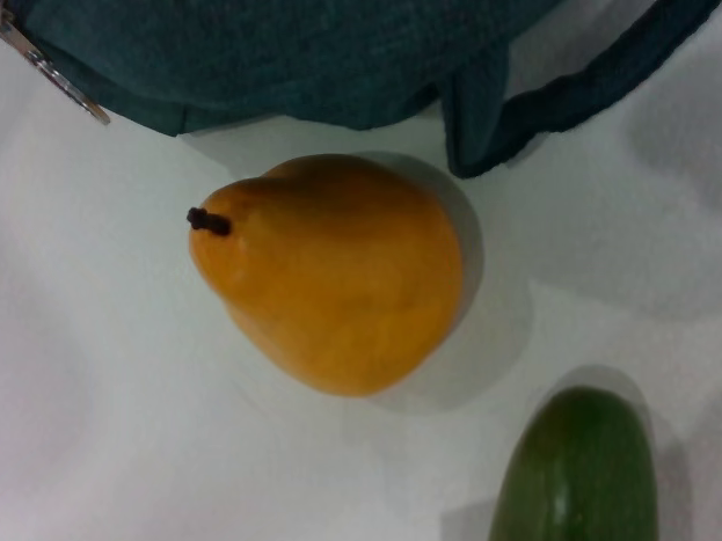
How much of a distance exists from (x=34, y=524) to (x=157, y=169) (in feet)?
0.47

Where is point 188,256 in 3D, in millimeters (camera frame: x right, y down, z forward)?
(-66, -5, 271)

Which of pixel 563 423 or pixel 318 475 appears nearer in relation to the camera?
pixel 563 423

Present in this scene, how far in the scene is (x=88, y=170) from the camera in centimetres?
28.7

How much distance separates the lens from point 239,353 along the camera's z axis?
260 mm

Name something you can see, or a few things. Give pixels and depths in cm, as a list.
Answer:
- loose handle strap [569,97]: 21.7 cm

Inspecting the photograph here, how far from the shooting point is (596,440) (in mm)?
194

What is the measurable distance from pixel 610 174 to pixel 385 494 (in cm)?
13.3

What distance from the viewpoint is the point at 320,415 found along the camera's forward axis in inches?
9.82

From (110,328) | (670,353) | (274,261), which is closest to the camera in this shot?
(274,261)

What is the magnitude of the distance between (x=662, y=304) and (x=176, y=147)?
0.615ft

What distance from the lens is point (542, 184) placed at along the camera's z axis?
0.24 meters

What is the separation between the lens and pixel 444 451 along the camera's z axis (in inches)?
9.32

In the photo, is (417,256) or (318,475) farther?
(318,475)

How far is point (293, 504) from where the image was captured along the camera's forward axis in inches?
9.72

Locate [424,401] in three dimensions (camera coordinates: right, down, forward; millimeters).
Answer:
(22, 45, 241)

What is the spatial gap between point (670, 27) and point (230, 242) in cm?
14.8

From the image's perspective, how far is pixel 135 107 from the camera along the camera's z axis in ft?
0.81
